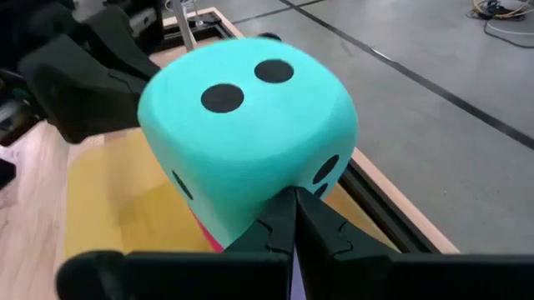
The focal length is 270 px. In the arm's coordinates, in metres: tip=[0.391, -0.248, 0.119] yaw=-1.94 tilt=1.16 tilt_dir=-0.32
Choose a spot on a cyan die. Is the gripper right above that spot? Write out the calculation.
Cyan die: at (247, 112)
Where the gripper would land: (294, 196)
Offset right in the image ≈ -0.016 m
Offset up in the image ≈ 0.026 m
Image right, in the arm's axes = (cos(yaw), sin(yaw)) = (cos(-1.94), sin(-1.94)) = (-0.361, -0.933)
Image up, in the arm's axes = (-sin(yaw), cos(yaw)) = (0.933, -0.361)
Move = offset right × image right + offset up × image up = -0.016 × (-0.361, -0.933) + 0.026 × (0.933, -0.361) = (0.030, 0.006) m
Goal = tip + move = (0.391, -0.248) + (0.030, 0.006) = (0.421, -0.242) m
Distance to move = √(0.030² + 0.006²) = 0.031 m
Lined up (within 0.02 m)? 0.031 ≥ 0.02, so no
